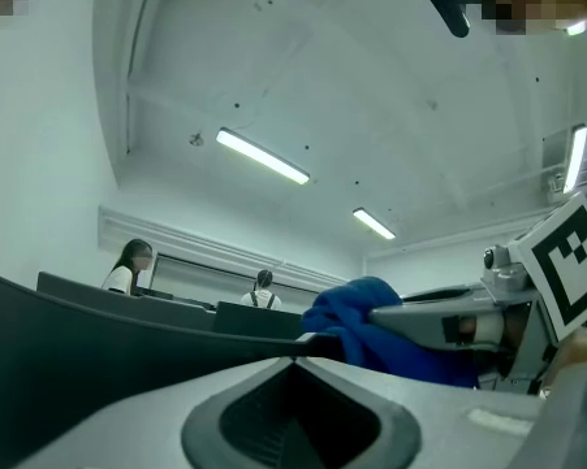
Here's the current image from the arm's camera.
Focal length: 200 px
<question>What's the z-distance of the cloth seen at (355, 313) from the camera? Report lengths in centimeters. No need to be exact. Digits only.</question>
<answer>16</answer>
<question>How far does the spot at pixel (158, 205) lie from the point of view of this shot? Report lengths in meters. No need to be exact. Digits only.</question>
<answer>2.64</answer>
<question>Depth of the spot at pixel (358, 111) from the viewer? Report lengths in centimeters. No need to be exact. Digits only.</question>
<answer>213</answer>
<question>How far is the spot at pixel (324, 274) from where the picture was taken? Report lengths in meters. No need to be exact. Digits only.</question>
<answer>3.82</answer>
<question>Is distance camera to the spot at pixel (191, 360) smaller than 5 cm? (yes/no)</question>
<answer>No.</answer>
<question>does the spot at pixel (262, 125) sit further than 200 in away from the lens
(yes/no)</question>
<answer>No.</answer>
